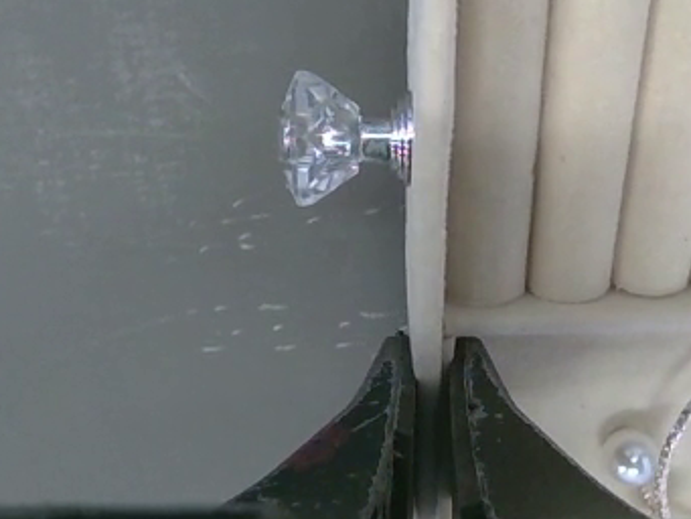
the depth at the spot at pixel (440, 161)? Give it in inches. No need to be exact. Depth: 5 inches.
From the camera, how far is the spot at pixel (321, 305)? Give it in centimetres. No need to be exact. Its depth is about 21 centimetres.
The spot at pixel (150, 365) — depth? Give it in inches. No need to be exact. The spot at pixel (150, 365) sits about 9 inches away.
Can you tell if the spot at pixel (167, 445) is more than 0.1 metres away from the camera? Yep.
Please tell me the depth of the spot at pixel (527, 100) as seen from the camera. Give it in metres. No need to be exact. About 0.15 metres from the camera.
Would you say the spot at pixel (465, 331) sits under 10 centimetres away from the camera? Nope.
